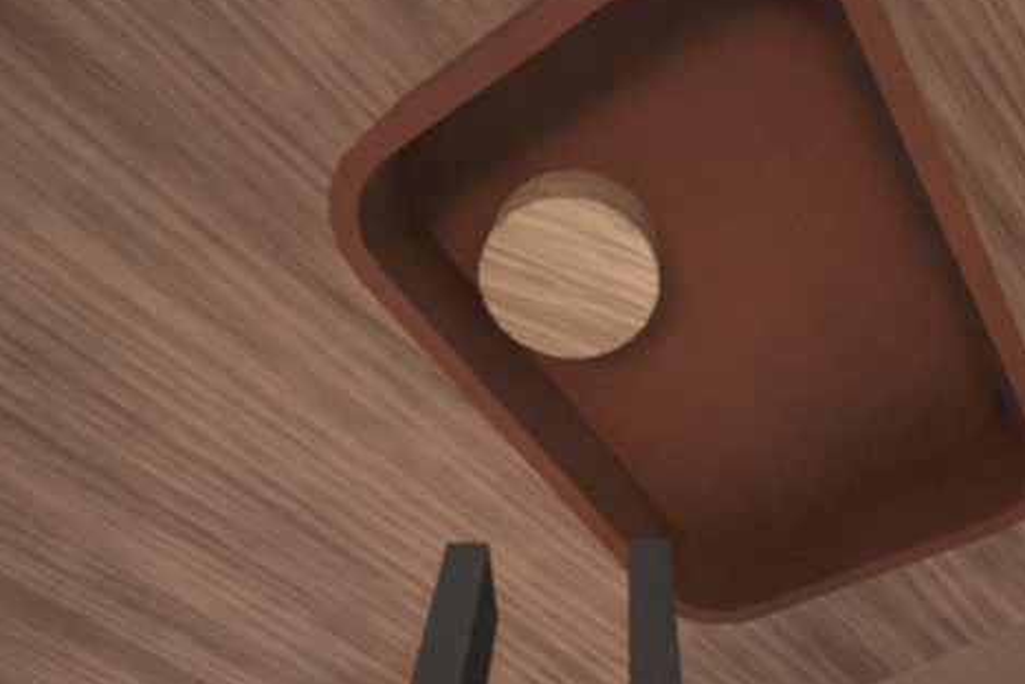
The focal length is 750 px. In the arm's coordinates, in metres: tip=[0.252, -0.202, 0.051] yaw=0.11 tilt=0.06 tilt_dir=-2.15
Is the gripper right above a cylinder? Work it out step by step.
Cylinder: pixel (570, 265)
Where the gripper would land: (598, 260)
Gap right in the image ≈ -0.008 m
Gap up in the image ≈ -0.002 m
Image right, in the arm's axes = (cos(yaw), sin(yaw)) = (cos(0.11), sin(0.11)) = (0.994, 0.110)
Image up, in the arm's axes = (-sin(yaw), cos(yaw)) = (-0.110, 0.994)
Move = gap right × image right + gap up × image up = -0.008 × (0.994, 0.110) + (-0.002) × (-0.110, 0.994) = (-0.008, -0.003) m
Target = tip + move = (0.252, -0.202) + (-0.008, -0.003) = (0.244, -0.205) m
Length of the move = √((-0.008)² + (-0.003)²) = 0.009 m
Lined up (within 0.02 m)? 0.009 < 0.02, so yes
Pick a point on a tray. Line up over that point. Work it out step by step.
Tray: pixel (777, 276)
Where the gripper would land: (598, 260)
Gap right in the image ≈ 0.061 m
Gap up in the image ≈ -0.019 m
Image right, in the arm's axes = (cos(yaw), sin(yaw)) = (cos(0.11), sin(0.11)) = (0.994, 0.110)
Image up, in the arm's axes = (-sin(yaw), cos(yaw)) = (-0.110, 0.994)
Move = gap right × image right + gap up × image up = 0.061 × (0.994, 0.110) + (-0.019) × (-0.110, 0.994) = (0.063, -0.012) m
Target = tip + move = (0.252, -0.202) + (0.063, -0.012) = (0.315, -0.214) m
Length of the move = √(0.063² + (-0.012)²) = 0.064 m
Lined up before the move (within 0.02 m)? 0.064 ≥ 0.02, so no
